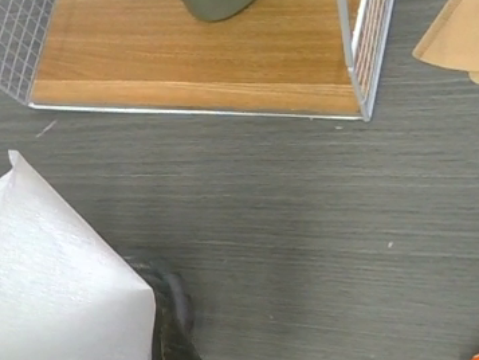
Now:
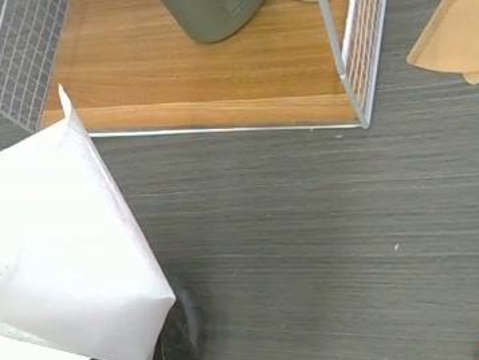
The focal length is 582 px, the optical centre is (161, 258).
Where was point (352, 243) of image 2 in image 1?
[345, 238]
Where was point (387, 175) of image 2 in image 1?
[385, 171]
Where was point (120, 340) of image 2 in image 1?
on the gripper
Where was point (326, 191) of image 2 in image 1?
[323, 183]
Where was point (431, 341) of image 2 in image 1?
[418, 341]
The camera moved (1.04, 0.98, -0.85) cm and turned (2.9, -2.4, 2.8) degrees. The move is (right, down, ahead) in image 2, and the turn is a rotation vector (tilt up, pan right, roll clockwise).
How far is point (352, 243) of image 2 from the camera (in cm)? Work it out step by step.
Same point in image 1: (345, 238)
Lens distortion: small
Without the rotation = (345, 238) rotated by (-2.9, 2.4, -2.8) degrees = (372, 258)
Disparity in x = 372 - 352 = 20 px
Pixels from centre = 372 - 161 = 211 px
Depth = (focal length * move right - pixels from centre * move ahead) / disparity = (582 * 1.04 - 211 * (-0.85)) / 20 = (605.28 - (-179.35)) / 20 = 784.63 / 20 = 39.2 cm
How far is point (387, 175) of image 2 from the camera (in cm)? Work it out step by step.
Same point in image 1: (385, 171)
Lens distortion: small
Without the rotation = (385, 171) rotated by (-2.9, 2.4, -2.8) degrees = (408, 188)
Disparity in x = 408 - 387 = 21 px
Pixels from centre = 408 - 161 = 247 px
Depth = (focal length * move right - pixels from centre * move ahead) / disparity = (582 * 1.04 - 247 * (-0.85)) / 21 = (605.28 - (-209.95)) / 21 = 815.23 / 21 = 38.8 cm
